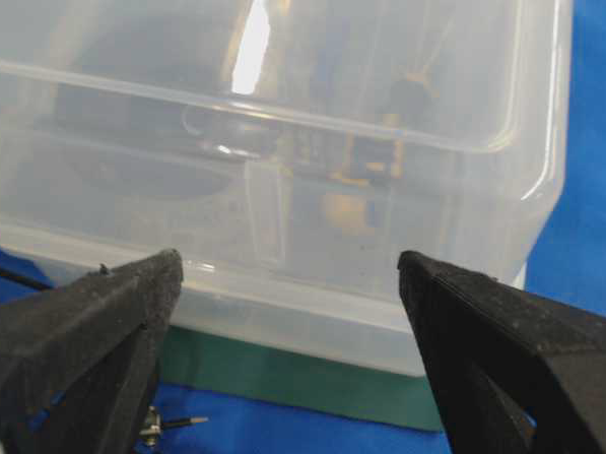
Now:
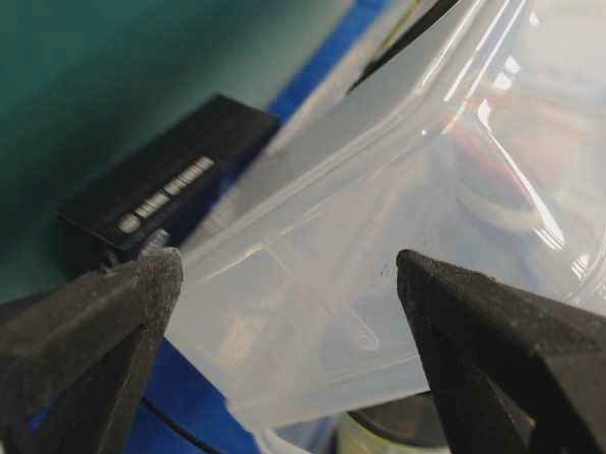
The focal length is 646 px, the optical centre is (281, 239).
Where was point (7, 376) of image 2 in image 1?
on the gripper
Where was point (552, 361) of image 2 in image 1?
on the gripper
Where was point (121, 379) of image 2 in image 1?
on the gripper
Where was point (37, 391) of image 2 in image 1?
on the gripper
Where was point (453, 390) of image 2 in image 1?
on the gripper
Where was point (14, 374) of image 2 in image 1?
on the gripper
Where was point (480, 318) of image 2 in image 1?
on the gripper
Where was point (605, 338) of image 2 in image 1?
on the gripper
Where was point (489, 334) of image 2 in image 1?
on the gripper
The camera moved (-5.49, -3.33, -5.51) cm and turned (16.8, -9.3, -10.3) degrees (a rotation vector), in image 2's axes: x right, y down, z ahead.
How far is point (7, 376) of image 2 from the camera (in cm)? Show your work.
Match in image 1: it moves with the camera, so can't triangulate
Estimated depth ≈ 9.0 cm
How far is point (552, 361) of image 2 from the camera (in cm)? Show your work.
Match in image 1: it moves with the camera, so can't triangulate
Estimated depth ≈ 9.0 cm
